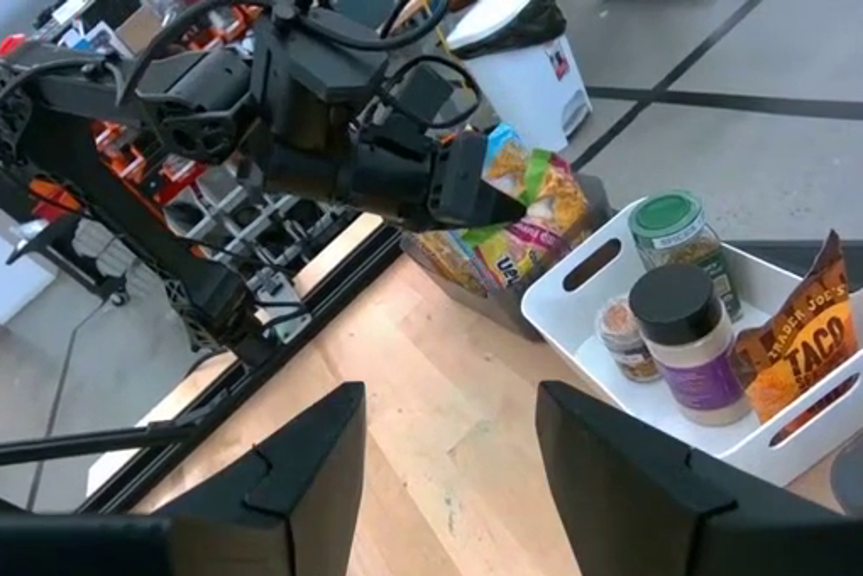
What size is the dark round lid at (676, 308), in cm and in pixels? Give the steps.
Physical span ≈ 4.6 cm
Edge pixels: (661, 268), (688, 341)
Span in the image = sqrt((688 - 661)^2 + (341 - 268)^2) = 78 px
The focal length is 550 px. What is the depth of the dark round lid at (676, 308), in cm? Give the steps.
Depth = focal length * physical span / span in the image = 550 * 4.6 / 78 = 32.4 cm
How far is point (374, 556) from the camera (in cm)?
45.2
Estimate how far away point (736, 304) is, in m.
0.386
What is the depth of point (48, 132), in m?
0.501
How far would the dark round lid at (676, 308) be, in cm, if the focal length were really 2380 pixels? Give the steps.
Depth = focal length * physical span / span in the image = 2380 * 4.6 / 78 = 140.4 cm
